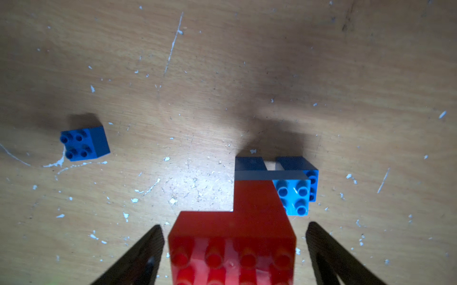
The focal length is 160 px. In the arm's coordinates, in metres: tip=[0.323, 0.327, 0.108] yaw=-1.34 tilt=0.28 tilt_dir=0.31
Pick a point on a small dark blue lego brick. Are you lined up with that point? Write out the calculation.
Small dark blue lego brick: pixel (84, 141)
Where the gripper would land: (234, 170)
Offset right in the image ≈ -0.158 m
Offset up in the image ≈ 0.035 m
Image right, in the arm's axes = (cos(yaw), sin(yaw)) = (cos(-1.34), sin(-1.34)) = (0.229, -0.973)
Image up, in the arm's axes = (-sin(yaw), cos(yaw)) = (0.973, 0.229)
Move = offset right × image right + offset up × image up = -0.158 × (0.229, -0.973) + 0.035 × (0.973, 0.229) = (-0.002, 0.162) m
New position = tip + move = (0.323, 0.327) + (-0.002, 0.162) = (0.321, 0.489) m
Distance to move = √((-0.002)² + 0.162²) = 0.162 m
Lined up (within 0.02 m)? 0.162 ≥ 0.02, so no
